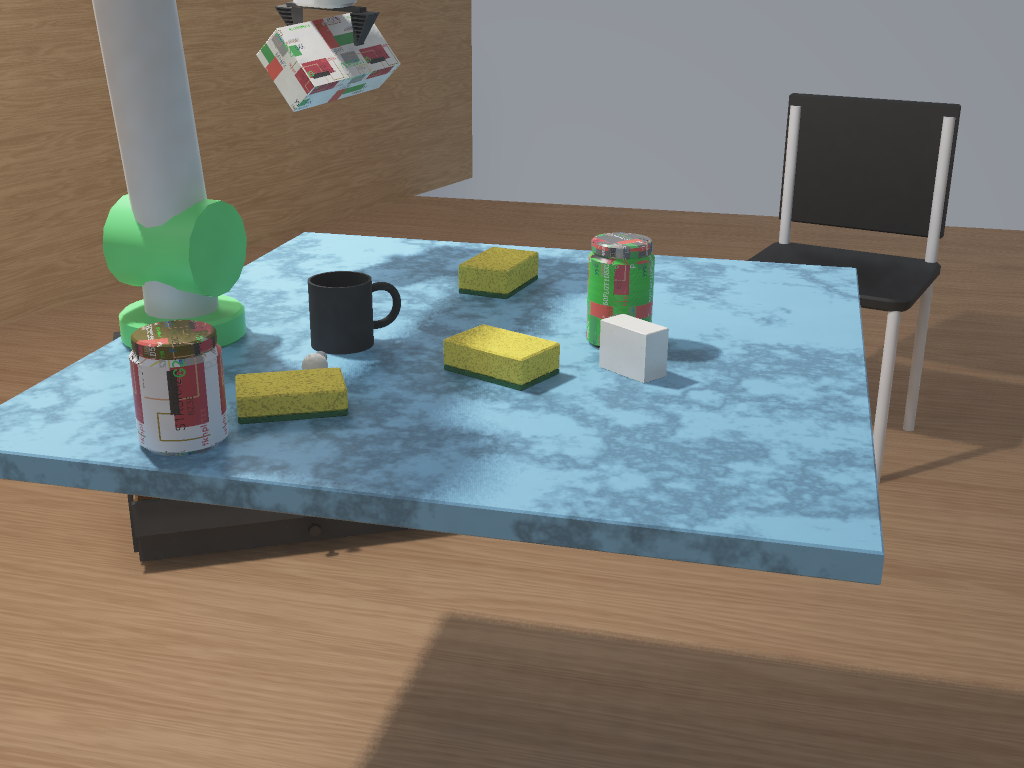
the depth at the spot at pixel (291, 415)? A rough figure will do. 4 feet or so.
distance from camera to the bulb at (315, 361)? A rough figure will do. Maybe 4 feet.
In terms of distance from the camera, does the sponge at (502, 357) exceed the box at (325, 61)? No.
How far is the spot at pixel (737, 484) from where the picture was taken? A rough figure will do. The depth is 3 feet.
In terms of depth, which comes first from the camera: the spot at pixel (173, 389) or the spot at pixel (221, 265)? The spot at pixel (173, 389) is the nearer one.
